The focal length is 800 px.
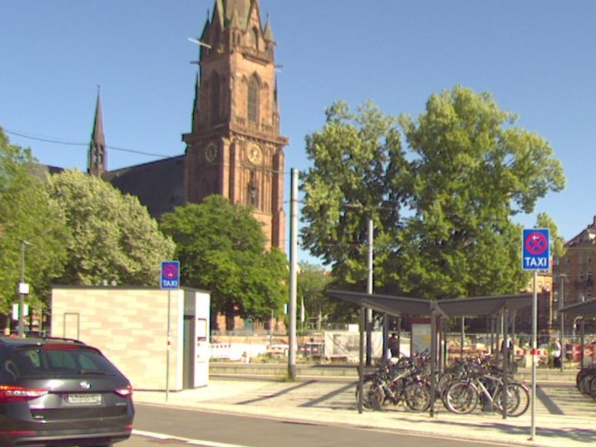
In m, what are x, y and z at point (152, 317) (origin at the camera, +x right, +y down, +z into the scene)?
(-3.97, 2.53, 22.51)

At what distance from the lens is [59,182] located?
76.1 m

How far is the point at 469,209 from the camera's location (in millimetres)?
58273

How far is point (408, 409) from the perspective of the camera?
55.0 feet

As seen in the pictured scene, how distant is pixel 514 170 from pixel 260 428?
175ft

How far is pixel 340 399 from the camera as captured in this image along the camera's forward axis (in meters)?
20.8

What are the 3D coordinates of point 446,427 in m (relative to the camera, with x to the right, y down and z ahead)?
(2.72, 3.61, 14.20)

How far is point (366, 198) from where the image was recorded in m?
62.7

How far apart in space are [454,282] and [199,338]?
35.0 m

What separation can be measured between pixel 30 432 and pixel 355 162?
5728 centimetres

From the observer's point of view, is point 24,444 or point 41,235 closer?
point 24,444

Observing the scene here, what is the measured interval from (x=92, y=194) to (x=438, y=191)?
33128 millimetres

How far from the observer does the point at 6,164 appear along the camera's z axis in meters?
67.4

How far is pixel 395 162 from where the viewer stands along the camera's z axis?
218ft

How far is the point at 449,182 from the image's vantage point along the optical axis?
6283 cm

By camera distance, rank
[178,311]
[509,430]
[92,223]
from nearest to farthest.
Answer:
1. [509,430]
2. [178,311]
3. [92,223]

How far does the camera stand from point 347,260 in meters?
63.6

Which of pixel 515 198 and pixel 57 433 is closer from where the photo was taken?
pixel 57 433

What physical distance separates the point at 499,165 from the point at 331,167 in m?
13.2

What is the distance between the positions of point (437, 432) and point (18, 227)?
59117 millimetres

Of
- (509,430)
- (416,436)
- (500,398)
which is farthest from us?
(500,398)

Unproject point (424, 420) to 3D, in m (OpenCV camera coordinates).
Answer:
(2.54, 3.84, 15.65)

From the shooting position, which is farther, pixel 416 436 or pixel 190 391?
pixel 190 391
